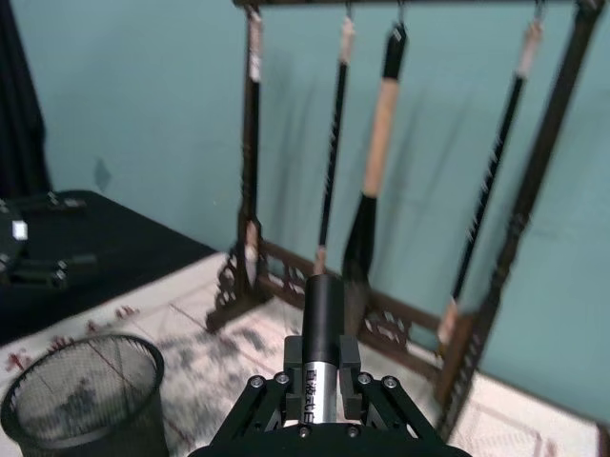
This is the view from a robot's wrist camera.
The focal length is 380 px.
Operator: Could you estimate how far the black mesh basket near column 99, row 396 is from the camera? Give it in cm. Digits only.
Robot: 30.7
